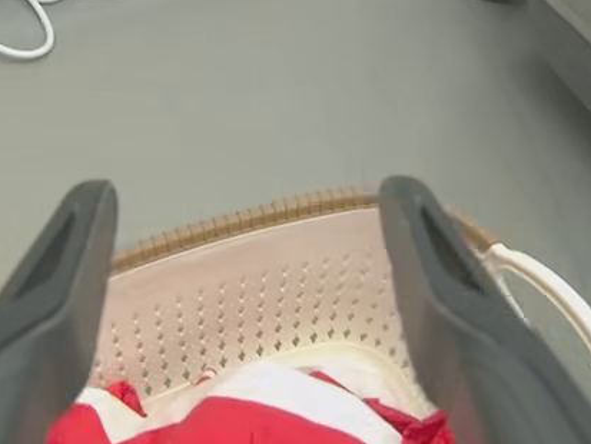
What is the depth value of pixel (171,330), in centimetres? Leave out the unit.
39.4

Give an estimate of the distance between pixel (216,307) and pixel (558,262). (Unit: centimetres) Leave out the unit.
28.9

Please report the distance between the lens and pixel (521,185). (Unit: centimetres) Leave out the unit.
58.8

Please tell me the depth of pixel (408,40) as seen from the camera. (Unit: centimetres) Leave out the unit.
67.5

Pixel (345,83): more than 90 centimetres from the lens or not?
No.

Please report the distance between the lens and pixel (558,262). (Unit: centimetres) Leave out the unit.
54.8

